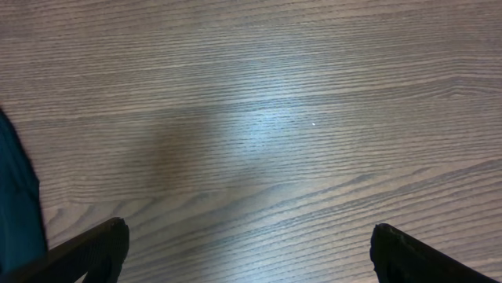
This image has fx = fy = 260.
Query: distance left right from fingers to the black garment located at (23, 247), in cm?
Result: 22.5 centimetres to the left, more or less.
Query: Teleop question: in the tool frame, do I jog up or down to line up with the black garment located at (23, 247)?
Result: You'd move down.
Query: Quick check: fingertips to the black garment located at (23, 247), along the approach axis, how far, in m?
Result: Close to 0.107 metres.
